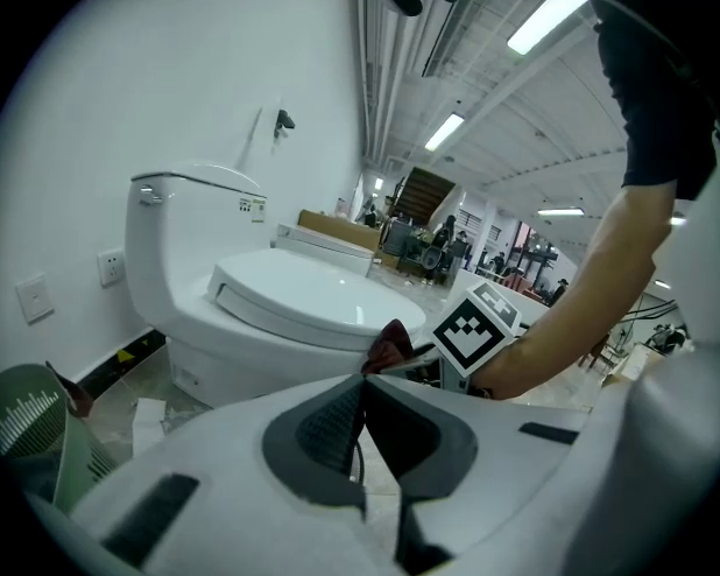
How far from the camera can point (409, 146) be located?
3075 millimetres

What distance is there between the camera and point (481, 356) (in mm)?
142

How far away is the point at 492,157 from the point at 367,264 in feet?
11.514

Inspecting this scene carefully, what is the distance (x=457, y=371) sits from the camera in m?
0.158

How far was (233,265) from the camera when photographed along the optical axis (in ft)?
0.926

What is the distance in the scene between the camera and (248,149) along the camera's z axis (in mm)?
665

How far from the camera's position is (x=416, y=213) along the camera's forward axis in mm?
4258

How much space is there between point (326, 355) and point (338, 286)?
0.164 m

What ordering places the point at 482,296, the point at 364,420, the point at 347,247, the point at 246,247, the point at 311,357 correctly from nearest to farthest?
1. the point at 364,420
2. the point at 482,296
3. the point at 311,357
4. the point at 246,247
5. the point at 347,247

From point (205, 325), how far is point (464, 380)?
0.376 m

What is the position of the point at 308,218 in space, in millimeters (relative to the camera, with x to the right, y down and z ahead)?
(-509, -682, 1633)

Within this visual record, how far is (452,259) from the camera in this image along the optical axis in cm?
373.6

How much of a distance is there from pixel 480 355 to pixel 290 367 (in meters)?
0.272

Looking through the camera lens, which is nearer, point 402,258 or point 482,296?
point 482,296

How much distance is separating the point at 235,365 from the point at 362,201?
190.51 inches

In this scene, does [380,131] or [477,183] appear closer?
[380,131]

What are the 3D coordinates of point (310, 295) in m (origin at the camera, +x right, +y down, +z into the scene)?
(-0.085, 0.013, 0.295)

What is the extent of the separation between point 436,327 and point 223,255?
1.620 feet

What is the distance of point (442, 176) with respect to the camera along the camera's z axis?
370.6cm

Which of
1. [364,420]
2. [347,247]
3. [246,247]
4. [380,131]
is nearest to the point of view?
[364,420]

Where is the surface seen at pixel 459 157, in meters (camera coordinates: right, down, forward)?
(2.012, -2.661, 2.823)

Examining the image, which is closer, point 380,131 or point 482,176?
point 380,131

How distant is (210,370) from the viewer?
30.3 cm
